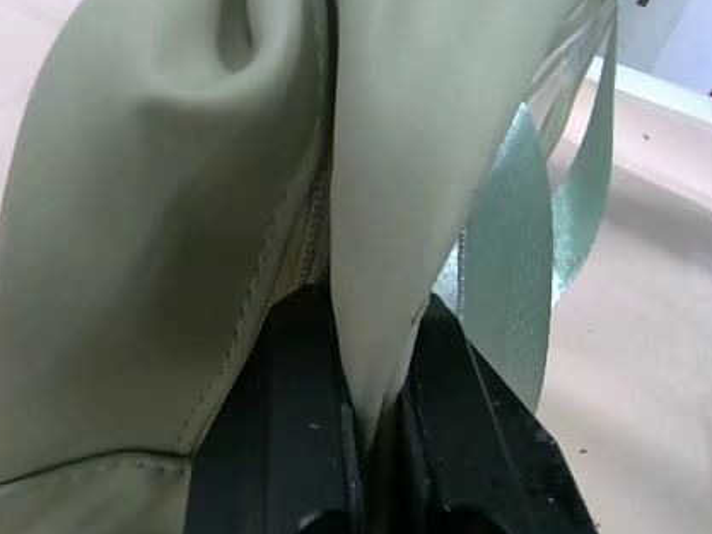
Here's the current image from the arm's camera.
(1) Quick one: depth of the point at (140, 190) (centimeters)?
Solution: 8.1 cm
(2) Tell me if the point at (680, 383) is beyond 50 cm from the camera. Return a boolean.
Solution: false
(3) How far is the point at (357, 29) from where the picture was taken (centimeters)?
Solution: 7.5 cm
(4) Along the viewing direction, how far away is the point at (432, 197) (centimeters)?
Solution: 6.6 cm
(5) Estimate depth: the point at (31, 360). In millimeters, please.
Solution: 84 mm
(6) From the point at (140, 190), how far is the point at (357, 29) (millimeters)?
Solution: 32 mm
